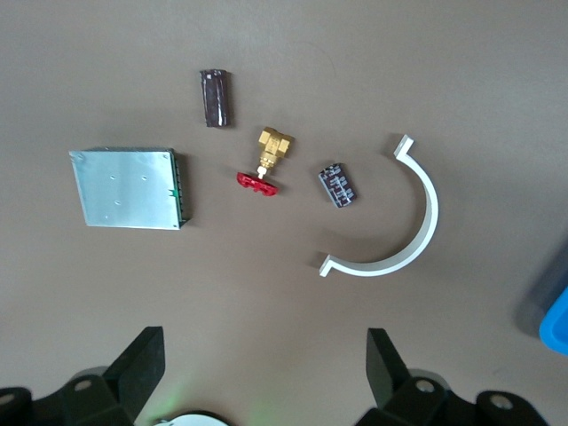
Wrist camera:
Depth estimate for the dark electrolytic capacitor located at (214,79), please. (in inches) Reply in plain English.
Measured from the camera, the dark electrolytic capacitor located at (214,79) is 14.9 in away.

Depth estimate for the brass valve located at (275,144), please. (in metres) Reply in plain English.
The estimated depth of the brass valve located at (275,144) from the camera is 0.395 m.

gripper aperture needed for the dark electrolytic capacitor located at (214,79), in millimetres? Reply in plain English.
Side to side, the width of the dark electrolytic capacitor located at (214,79) is about 28 mm.

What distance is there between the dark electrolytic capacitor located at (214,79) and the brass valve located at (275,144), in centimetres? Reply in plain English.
Straight-line distance, the dark electrolytic capacitor located at (214,79) to the brass valve located at (275,144): 9.7 cm.

